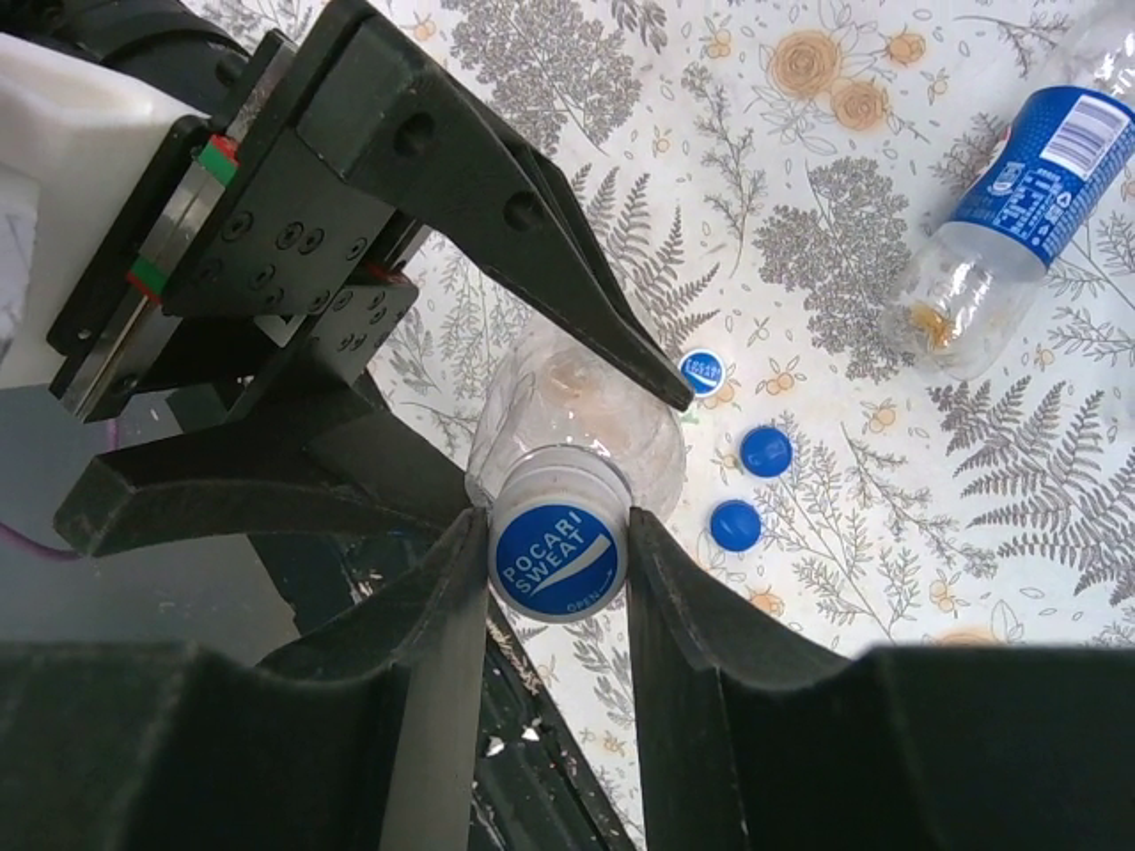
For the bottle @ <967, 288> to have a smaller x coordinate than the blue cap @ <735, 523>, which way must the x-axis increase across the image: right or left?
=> left
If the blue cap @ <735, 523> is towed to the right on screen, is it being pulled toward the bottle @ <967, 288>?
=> yes
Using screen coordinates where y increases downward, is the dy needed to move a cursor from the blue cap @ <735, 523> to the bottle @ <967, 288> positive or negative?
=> negative
